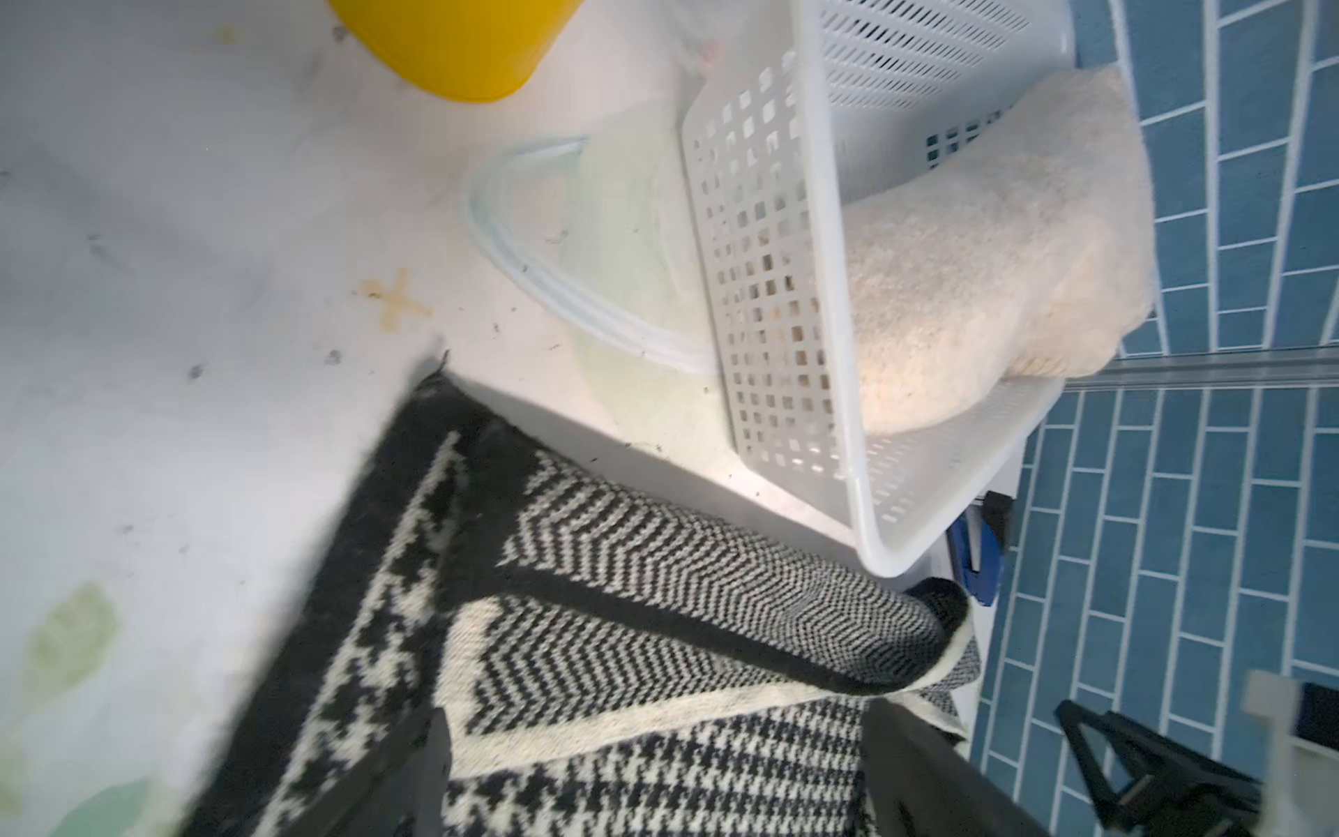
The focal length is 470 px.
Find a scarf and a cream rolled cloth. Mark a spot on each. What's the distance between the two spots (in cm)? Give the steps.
Scarf: pixel (652, 653), depth ≈ 25.7 cm
Cream rolled cloth: pixel (979, 240), depth ≈ 26.0 cm
Difference across the image ≈ 28.0 cm
Depth difference = 26.0 − 25.7 = 0.3 cm
Total distance = √(difference across the image² + depth difference²) = √(28.0² + 0.3²) = 28.0 cm
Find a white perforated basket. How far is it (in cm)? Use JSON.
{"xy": [767, 289], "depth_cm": 21.3}
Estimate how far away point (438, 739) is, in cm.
8.8
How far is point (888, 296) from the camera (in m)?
0.24
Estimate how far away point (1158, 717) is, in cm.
56.4
